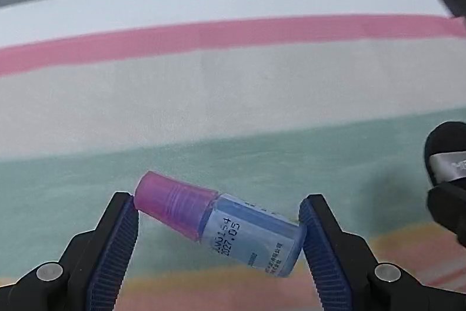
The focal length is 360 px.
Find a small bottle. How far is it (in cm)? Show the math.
Location: (227, 225)
Opposite edges: (208, 247), (228, 195)
Apparent size = √((228 − 208)² + (247 − 195)²) = 56 px
Real size ≈ 1.8 cm
Distance from the camera = focal length × real size / apparent size = 360 × 1.8 / 56 = 11.6 cm
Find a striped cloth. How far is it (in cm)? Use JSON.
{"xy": [160, 113], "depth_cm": 25.5}
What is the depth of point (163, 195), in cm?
11.4
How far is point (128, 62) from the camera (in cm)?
28.0
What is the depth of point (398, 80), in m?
0.28
